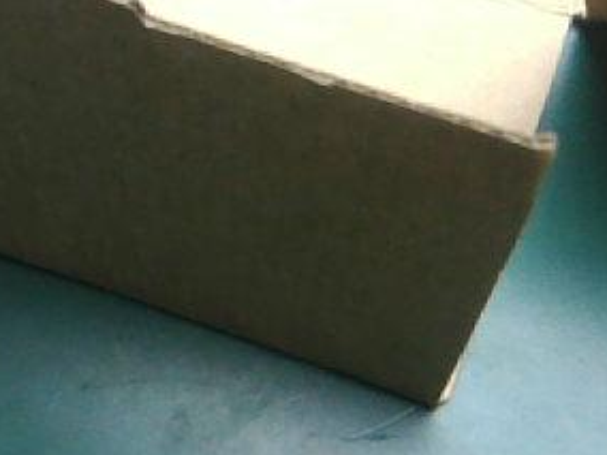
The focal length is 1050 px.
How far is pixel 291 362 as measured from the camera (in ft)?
0.756

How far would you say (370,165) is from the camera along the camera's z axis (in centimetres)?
15.5

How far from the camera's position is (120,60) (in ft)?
0.506

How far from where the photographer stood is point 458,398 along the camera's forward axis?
227 millimetres

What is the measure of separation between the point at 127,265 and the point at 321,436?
55 millimetres

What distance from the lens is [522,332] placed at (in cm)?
23.3

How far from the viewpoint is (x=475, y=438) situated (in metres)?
0.224

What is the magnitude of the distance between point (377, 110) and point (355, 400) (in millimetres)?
99

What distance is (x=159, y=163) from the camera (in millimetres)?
177

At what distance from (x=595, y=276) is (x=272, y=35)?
95mm

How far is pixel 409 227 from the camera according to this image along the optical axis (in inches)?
6.53

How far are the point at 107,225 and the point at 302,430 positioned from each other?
0.200 ft

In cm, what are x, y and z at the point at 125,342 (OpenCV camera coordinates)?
(-4.0, 2.6, 23.2)

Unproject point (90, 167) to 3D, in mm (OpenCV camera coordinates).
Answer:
(-38, -11, 187)

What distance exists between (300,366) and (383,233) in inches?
2.65

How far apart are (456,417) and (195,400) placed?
56 millimetres

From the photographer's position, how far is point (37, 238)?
0.736 feet

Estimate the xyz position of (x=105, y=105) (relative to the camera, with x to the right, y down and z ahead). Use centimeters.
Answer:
(-3.1, -1.9, 16.6)
